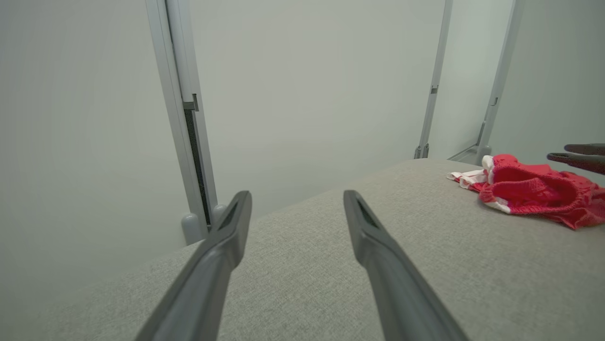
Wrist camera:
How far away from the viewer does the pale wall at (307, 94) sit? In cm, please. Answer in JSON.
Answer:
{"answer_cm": 64.3}
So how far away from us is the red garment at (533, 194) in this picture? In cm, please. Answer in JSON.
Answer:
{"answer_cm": 27.9}
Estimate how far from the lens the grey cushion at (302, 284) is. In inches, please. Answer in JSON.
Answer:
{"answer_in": 7.8}
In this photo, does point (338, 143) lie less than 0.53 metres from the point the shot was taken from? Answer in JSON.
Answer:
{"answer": false}
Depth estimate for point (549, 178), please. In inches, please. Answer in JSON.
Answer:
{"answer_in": 10.4}
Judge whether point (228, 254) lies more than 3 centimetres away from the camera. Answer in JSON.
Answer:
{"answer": true}
